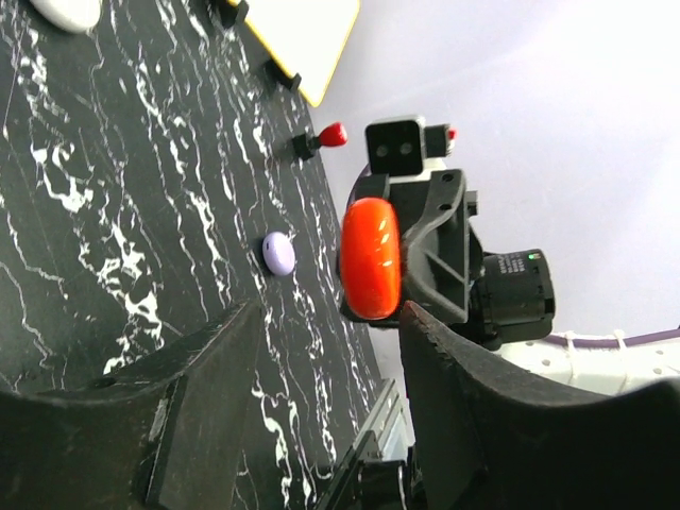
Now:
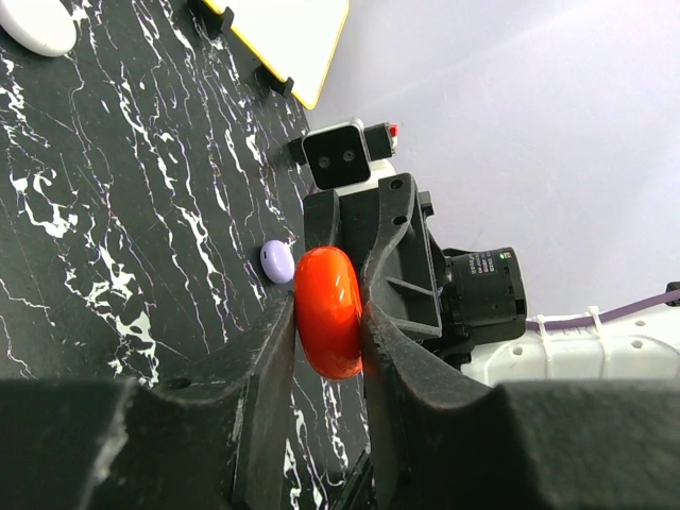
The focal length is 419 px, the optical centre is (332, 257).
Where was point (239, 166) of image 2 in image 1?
[246, 156]
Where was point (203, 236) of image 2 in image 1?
[210, 222]
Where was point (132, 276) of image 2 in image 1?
[142, 256]
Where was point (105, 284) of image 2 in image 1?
[116, 261]
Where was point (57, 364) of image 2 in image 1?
[69, 337]
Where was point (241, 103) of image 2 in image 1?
[250, 95]
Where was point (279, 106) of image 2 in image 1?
[285, 102]
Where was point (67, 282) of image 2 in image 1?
[81, 256]
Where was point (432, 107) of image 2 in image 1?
[435, 113]
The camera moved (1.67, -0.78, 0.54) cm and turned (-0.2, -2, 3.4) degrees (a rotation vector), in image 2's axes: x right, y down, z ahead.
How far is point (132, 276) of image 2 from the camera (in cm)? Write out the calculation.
Match in image 1: (142, 256)
Lens distortion: small
With the camera's turn undone = (142, 256) rotated by (0.2, 2, -3.4) degrees = (160, 265)
Disparity in x = 160 - 132 = 28 px
Pixels from centre = 160 - 332 = -172 px
Depth = (focal length * move right - pixels from centre * move ahead) / disparity = (419 * 1.67 - (-172) * 0.54) / 28 = (699.73 - (-92.88)) / 28 = 792.61 / 28 = 28.3 cm
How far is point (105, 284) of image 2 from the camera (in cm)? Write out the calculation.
Match in image 1: (116, 261)
Lens distortion: small
With the camera's turn undone = (116, 261) rotated by (0.2, 2, -3.4) degrees = (135, 272)
Disparity in x = 135 - 105 = 30 px
Pixels from centre = 135 - 332 = -197 px
Depth = (focal length * move right - pixels from centre * move ahead) / disparity = (419 * 1.67 - (-197) * 0.54) / 30 = (699.73 - (-106.38)) / 30 = 806.11 / 30 = 26.9 cm
